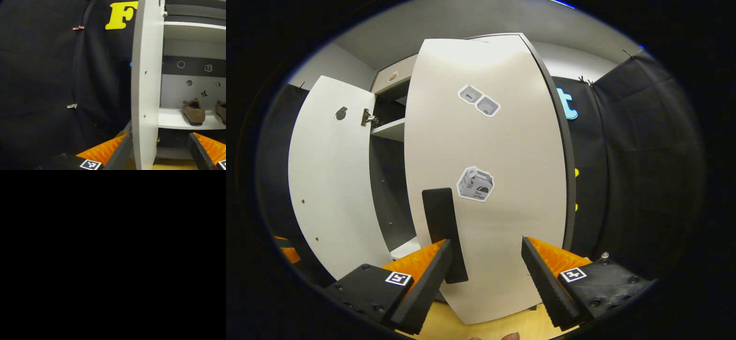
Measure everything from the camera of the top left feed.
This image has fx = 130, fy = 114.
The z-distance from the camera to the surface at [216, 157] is 2.3 inches.
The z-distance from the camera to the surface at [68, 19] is 33.7 inches.
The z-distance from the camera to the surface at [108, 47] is 38.9 inches.
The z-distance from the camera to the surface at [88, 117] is 43.4 inches.
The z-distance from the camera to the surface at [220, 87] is 19.9 inches.
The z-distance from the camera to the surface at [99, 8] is 38.1 inches.
